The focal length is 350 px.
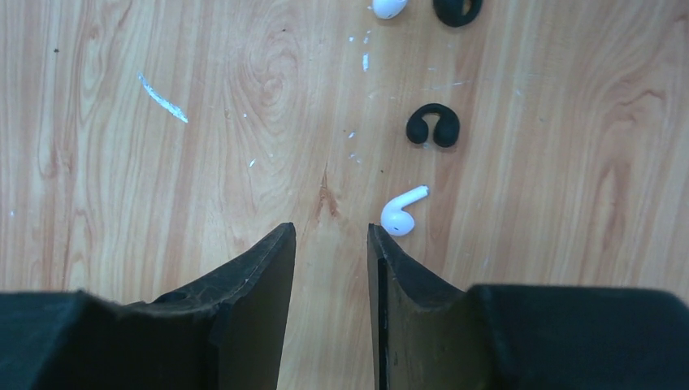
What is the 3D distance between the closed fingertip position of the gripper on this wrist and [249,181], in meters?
0.06

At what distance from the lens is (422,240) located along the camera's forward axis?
0.19 meters

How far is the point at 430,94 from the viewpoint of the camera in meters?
0.18

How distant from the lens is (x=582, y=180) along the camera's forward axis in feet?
0.63

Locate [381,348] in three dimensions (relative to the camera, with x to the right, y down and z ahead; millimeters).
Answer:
(11, 43, 95)

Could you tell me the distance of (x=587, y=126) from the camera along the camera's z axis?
189mm

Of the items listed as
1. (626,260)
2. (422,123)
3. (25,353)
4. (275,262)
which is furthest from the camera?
(626,260)

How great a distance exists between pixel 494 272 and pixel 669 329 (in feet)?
0.58

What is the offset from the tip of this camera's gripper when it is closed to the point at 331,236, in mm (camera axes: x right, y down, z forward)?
(1, 6, 42)

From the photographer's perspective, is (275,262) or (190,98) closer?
(275,262)

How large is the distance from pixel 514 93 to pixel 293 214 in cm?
13.5

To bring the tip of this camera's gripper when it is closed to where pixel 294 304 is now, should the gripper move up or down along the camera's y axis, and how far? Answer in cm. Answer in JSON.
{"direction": "down", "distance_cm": 4.4}

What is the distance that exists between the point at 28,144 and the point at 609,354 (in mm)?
241

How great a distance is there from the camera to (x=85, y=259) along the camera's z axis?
0.615 ft

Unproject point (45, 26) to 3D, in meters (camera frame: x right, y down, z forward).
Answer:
(-0.147, -0.083, 0.172)

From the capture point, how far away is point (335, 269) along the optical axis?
0.19 m

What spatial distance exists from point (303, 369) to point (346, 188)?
0.354 ft

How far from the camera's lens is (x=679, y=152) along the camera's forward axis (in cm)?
19.3

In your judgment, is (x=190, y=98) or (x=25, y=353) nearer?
(x=25, y=353)

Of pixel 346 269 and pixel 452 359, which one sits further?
pixel 346 269

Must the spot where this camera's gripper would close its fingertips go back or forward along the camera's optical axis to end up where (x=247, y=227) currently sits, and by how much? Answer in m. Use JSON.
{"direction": "forward", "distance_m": 0.039}

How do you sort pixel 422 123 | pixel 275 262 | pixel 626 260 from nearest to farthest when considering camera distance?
pixel 275 262 → pixel 422 123 → pixel 626 260

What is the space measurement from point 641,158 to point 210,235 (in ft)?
0.79

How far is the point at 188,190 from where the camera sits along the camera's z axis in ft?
0.61

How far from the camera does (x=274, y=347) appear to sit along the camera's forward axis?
109 millimetres

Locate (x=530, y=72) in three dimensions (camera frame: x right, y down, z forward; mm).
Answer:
(101, -64, 184)

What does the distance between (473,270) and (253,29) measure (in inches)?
6.90
